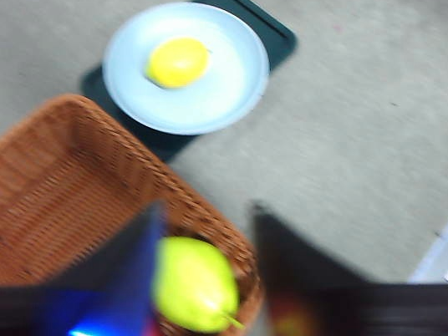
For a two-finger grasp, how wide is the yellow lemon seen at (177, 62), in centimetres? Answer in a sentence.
The estimated width of the yellow lemon seen at (177, 62) is 7 cm.

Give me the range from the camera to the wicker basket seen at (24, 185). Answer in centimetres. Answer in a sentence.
The wicker basket seen at (24, 185) has a depth from the camera of 42 cm.

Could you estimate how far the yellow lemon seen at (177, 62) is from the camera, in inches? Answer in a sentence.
The yellow lemon seen at (177, 62) has a depth from the camera of 18 in.

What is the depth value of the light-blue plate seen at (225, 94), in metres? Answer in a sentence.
The light-blue plate seen at (225, 94) has a depth from the camera of 0.48 m.

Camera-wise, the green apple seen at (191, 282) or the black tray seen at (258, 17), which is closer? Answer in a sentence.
Of the green apple seen at (191, 282) and the black tray seen at (258, 17), the shallower in depth is the green apple.

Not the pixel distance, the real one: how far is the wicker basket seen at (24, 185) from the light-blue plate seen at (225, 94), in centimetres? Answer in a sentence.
The Euclidean distance from the wicker basket seen at (24, 185) to the light-blue plate seen at (225, 94) measures 26 cm.

